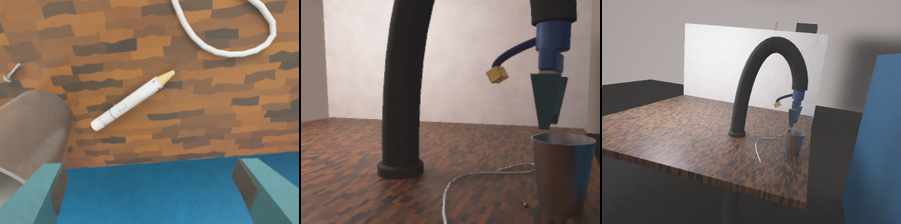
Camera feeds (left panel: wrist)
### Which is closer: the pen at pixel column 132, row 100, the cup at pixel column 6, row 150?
The cup is in front.

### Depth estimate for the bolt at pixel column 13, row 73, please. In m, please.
I'd say 0.174 metres.

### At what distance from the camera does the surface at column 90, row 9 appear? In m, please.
About 0.155 metres.

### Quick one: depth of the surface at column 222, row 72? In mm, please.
Maybe 189 millimetres.

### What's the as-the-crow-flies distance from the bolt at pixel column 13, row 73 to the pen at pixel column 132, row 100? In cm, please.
It comes to 10.7 centimetres.

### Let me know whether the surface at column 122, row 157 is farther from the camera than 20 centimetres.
yes

